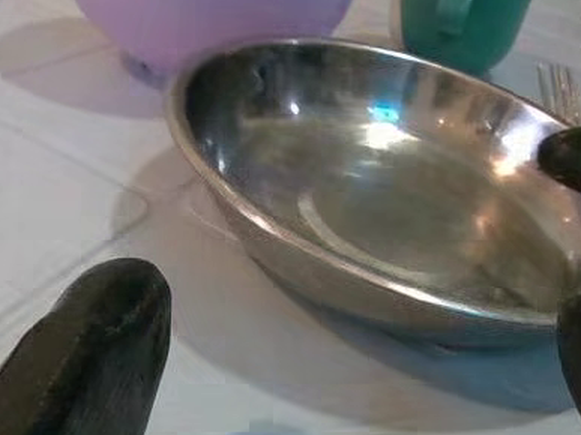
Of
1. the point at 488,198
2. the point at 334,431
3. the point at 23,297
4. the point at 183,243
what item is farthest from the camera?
the point at 488,198

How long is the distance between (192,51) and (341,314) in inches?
5.60

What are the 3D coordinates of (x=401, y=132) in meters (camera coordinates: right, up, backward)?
(0.048, 0.036, -0.263)

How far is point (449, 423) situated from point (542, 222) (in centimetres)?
11.0

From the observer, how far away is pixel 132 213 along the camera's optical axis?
20.0 cm

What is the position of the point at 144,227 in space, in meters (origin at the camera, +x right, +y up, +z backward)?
(-0.045, -0.003, -0.195)

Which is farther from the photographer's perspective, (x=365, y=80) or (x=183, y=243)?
(x=365, y=80)

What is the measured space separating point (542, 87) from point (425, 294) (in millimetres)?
293

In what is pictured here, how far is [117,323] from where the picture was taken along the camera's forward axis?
3.03 inches

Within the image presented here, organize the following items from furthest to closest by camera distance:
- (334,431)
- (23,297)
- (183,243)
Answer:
(183,243)
(23,297)
(334,431)

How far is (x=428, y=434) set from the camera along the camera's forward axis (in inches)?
5.54

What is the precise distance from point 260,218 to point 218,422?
0.05 m

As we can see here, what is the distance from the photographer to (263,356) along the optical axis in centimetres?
15.5

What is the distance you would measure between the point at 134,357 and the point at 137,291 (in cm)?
1.0

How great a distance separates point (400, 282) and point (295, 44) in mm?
136

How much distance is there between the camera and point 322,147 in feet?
0.81

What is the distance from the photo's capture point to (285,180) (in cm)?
22.3

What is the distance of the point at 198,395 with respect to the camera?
0.14 metres

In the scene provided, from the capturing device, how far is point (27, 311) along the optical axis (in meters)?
0.16

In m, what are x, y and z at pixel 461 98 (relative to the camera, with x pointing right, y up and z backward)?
(0.074, 0.052, -0.265)

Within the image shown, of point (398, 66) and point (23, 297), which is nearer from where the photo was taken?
point (23, 297)

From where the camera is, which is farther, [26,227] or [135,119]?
[135,119]

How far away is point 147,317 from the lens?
0.279ft
